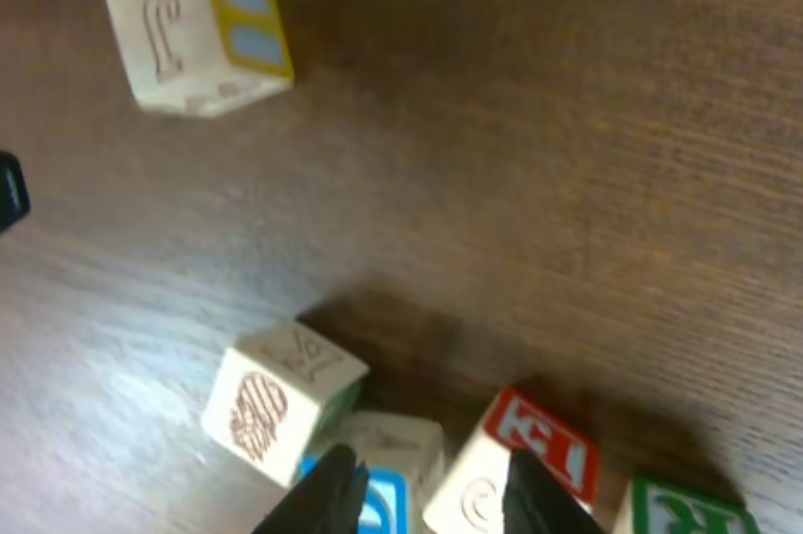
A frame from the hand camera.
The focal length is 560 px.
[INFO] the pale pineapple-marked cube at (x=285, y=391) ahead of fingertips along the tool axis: 5 centimeters
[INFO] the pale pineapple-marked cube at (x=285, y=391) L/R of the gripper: left
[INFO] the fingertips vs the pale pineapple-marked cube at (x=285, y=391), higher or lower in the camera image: lower
